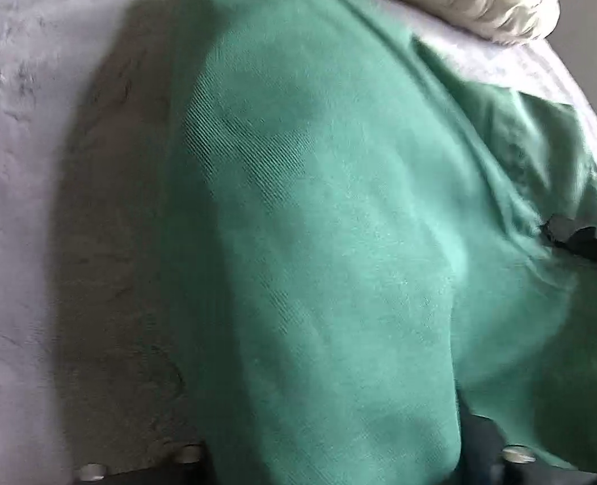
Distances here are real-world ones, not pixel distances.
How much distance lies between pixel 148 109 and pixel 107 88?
30 mm

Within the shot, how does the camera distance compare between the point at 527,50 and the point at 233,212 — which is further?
the point at 527,50

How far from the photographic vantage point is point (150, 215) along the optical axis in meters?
0.134

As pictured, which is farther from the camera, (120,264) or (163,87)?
(163,87)

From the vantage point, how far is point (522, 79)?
29.3 centimetres

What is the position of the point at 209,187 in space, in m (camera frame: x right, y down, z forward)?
(-0.021, -0.013, 0.081)

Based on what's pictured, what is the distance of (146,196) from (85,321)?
0.056m

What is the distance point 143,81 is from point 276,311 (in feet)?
0.496

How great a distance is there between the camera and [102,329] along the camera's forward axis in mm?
113

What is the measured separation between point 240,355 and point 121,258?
0.264 ft

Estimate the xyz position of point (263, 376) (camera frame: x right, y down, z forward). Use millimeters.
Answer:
(-8, 28, 69)

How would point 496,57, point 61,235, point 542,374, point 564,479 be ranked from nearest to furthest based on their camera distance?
point 564,479, point 61,235, point 542,374, point 496,57

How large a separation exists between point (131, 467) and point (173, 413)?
0.028 meters

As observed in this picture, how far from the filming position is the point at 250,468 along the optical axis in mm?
65

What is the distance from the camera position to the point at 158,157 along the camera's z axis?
14.4 cm

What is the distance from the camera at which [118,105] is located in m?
0.148

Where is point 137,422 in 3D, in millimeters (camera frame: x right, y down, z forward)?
(-61, 61, 105)

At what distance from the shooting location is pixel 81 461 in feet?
0.300

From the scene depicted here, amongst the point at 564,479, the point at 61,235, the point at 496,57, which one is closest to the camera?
the point at 564,479

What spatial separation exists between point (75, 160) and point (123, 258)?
5.5 cm

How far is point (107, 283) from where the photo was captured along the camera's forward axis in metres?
0.120

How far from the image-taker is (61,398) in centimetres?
9.8

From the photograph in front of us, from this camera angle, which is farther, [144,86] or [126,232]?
[144,86]
